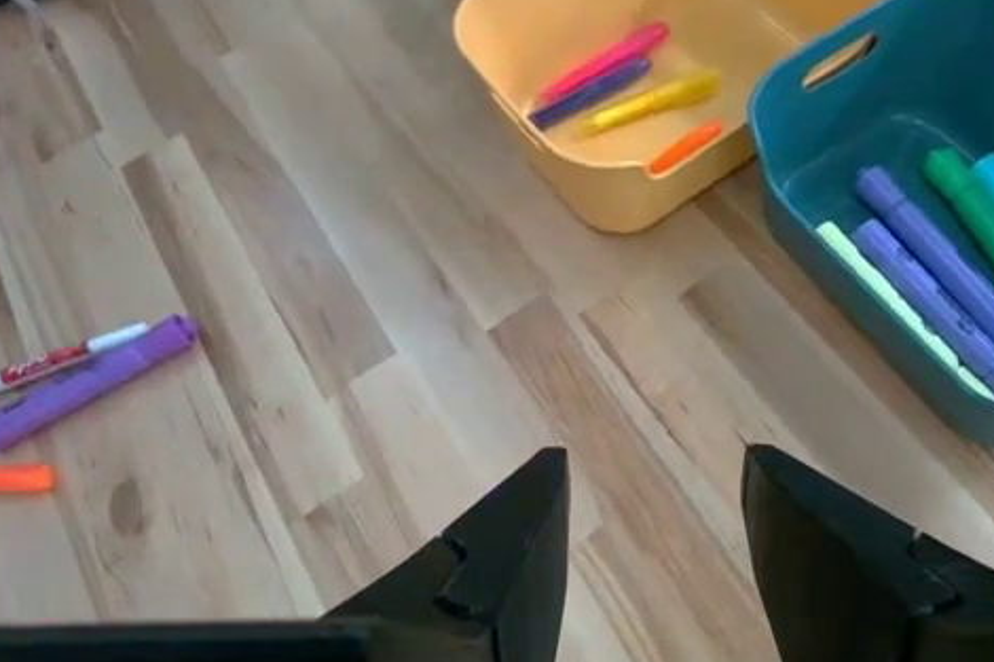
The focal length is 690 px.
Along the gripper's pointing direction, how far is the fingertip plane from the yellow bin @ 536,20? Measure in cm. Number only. 32.6
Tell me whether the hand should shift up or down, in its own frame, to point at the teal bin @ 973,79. up
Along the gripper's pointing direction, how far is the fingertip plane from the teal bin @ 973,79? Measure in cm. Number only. 28.1
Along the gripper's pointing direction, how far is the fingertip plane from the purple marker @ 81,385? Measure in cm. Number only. 23.4
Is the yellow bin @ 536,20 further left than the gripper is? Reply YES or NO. YES
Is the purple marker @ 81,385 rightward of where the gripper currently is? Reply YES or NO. NO
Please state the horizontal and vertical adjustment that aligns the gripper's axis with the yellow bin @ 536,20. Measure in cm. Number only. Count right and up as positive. (-4.5, +9.7)
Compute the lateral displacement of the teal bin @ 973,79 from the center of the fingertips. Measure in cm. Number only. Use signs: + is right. +18.2
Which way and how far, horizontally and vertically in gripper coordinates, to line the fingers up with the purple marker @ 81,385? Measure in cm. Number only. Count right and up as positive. (-28.3, -8.6)
